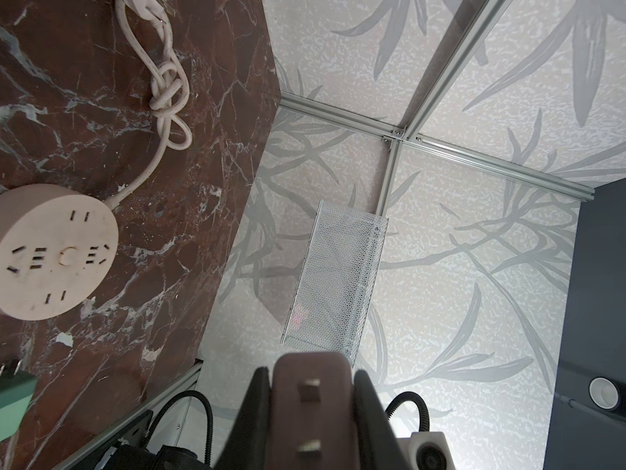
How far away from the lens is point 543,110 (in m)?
0.555

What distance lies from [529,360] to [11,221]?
39.71 inches

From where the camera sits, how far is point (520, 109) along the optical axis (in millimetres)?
572

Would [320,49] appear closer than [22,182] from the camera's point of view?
No

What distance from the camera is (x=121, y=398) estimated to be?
41.0 cm

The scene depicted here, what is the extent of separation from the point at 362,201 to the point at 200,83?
508mm

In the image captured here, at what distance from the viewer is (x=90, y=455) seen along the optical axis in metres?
0.363

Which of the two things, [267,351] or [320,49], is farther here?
[267,351]

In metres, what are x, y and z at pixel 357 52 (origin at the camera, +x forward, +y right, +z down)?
(0.578, 0.100, -0.378)

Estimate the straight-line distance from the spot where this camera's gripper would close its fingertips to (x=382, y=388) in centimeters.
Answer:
71.9

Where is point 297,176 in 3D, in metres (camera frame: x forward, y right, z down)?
(0.783, -0.043, -0.163)

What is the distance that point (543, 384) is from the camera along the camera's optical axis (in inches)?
27.21

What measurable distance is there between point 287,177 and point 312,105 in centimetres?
21.3

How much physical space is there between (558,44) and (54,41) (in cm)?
67.1

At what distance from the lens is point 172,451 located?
39.1 centimetres

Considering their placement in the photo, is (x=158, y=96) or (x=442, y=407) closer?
(x=158, y=96)

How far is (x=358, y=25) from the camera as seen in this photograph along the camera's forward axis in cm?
51.8

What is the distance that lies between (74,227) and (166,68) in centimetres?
17.1

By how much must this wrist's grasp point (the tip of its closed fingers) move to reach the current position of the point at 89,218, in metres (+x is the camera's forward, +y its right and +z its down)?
(0.144, -0.198, -0.064)

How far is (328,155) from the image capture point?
2.594ft

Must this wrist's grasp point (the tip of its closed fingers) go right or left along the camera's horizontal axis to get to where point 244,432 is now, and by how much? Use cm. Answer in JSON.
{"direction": "left", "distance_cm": 2.0}

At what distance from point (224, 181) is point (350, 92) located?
0.410 metres

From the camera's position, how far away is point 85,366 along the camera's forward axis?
0.324 meters

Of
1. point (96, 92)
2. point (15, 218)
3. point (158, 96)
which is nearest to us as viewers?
point (15, 218)

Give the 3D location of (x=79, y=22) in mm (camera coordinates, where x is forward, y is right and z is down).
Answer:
(216, -184, -157)

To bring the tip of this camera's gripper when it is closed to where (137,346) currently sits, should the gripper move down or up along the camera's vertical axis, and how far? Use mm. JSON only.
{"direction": "down", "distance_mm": 109}

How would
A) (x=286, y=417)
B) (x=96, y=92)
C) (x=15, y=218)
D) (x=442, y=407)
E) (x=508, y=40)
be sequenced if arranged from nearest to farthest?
1. (x=286, y=417)
2. (x=15, y=218)
3. (x=96, y=92)
4. (x=508, y=40)
5. (x=442, y=407)
